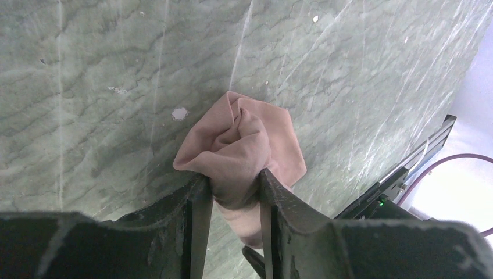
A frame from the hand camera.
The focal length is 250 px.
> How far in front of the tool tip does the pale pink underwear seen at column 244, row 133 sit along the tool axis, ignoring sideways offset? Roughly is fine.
1 cm
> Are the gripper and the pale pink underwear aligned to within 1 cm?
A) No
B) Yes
A
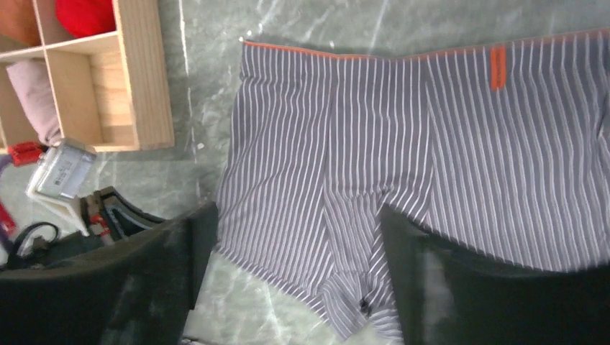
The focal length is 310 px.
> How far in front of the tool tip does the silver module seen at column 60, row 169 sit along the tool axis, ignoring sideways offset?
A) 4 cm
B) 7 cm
B
